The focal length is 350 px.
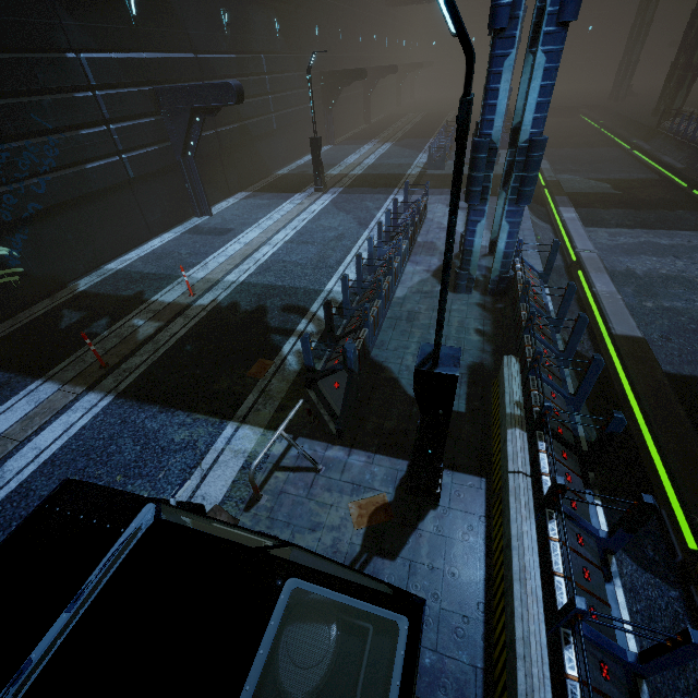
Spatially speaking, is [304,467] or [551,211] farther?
[551,211]

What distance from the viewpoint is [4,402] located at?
7398mm

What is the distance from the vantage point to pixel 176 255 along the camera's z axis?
13.0 m

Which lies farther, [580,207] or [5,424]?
[580,207]

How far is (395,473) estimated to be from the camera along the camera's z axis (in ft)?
18.1

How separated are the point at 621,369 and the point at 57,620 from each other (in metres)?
10.3

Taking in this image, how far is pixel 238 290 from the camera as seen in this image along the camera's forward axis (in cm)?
1059

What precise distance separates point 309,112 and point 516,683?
31.0 metres

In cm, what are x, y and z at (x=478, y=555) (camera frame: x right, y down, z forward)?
(168, 269, 454)

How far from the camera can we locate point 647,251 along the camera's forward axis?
1316 cm

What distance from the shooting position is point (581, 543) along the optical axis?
4102mm

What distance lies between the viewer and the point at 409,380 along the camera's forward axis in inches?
281

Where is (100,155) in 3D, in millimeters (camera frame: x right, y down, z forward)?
(-8503, -6635, 11961)

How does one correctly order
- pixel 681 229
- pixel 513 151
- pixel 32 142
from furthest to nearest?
pixel 681 229 → pixel 32 142 → pixel 513 151

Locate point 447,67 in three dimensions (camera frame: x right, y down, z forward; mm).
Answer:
(17844, -50968, 63094)

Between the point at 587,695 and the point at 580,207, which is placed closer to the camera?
the point at 587,695

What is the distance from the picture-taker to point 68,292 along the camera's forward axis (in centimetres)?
1123

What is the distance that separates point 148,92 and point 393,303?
1292 cm

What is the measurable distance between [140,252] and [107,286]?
2717 mm

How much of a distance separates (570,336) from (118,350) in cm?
1005

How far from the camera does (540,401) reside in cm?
520

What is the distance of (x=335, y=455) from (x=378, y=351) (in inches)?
111

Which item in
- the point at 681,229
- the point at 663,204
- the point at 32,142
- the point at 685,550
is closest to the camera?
the point at 685,550
